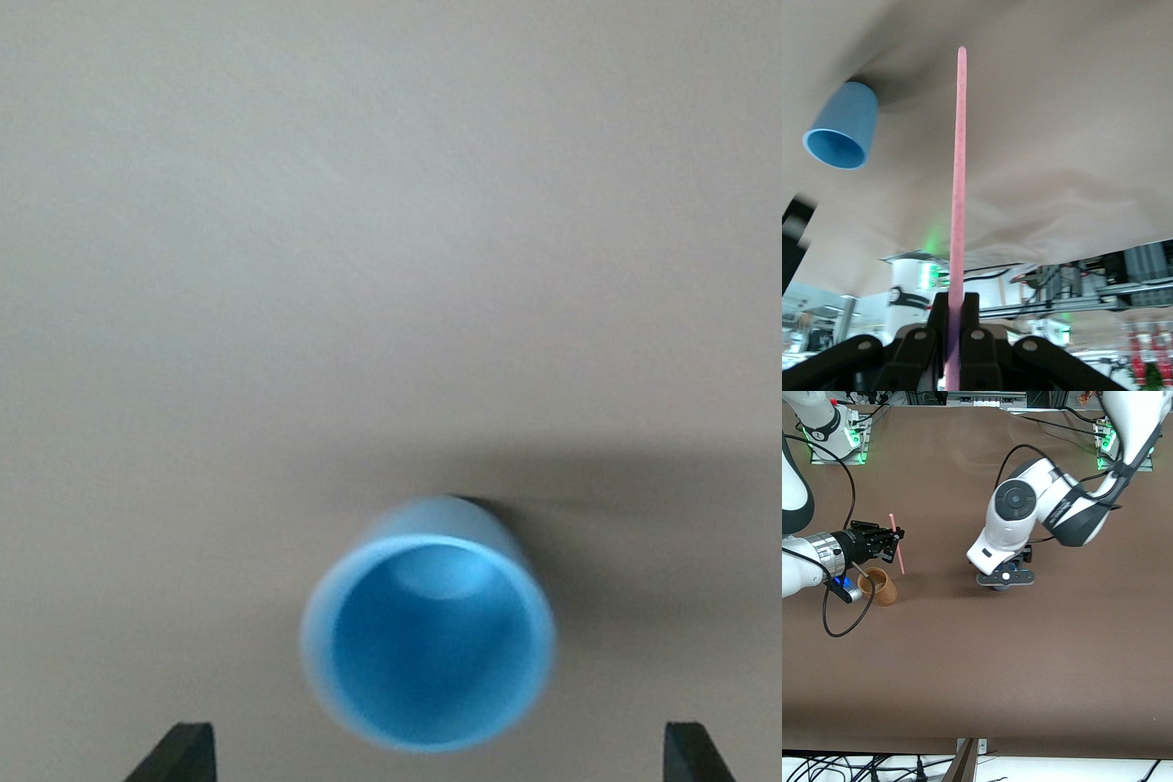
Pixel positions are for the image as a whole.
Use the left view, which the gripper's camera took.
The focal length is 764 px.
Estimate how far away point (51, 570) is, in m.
0.349
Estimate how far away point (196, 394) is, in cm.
33.3
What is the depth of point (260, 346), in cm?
32.9
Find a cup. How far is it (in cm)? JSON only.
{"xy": [428, 649], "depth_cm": 32.6}
